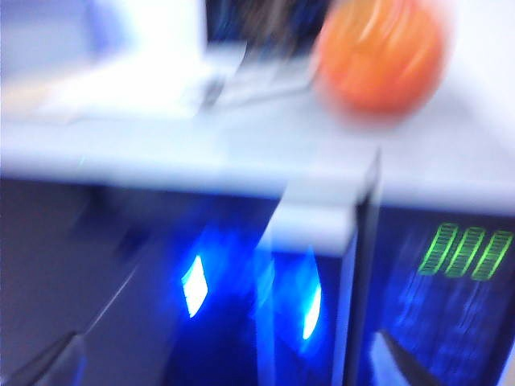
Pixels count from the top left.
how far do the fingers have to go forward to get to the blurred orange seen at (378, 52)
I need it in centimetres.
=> The blurred orange seen at (378, 52) is 13.6cm ahead.
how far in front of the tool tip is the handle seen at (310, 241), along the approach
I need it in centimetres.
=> Around 6.0cm to go.
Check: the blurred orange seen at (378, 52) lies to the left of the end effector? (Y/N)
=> N
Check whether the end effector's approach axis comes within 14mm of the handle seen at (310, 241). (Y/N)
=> N
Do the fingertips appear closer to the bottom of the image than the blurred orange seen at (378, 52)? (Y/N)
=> Y.
